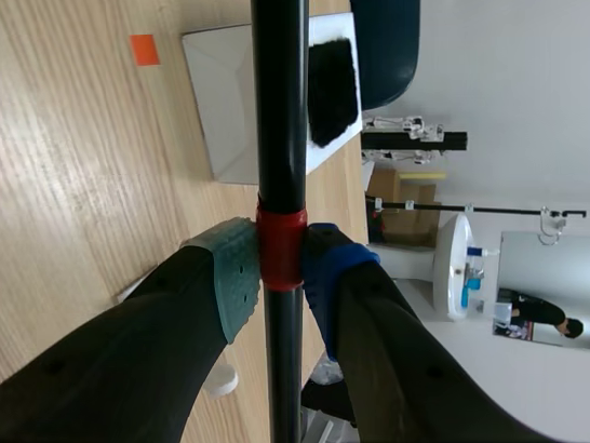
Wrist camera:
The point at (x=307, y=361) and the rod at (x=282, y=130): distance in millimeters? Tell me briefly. approx 498mm
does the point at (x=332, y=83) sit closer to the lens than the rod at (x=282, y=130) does nope
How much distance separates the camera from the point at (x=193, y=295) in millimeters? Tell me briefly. The camera is 90mm from the point at (x=193, y=295).
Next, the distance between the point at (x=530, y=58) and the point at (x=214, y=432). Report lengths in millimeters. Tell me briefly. About 1743mm apart.
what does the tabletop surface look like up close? It's light brown with a visible wood grain.
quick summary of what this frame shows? A gripper is closed on the red section of a black rod over a wood-look table, with a white box holding something black, a white sink-like basin and a person off to the side.
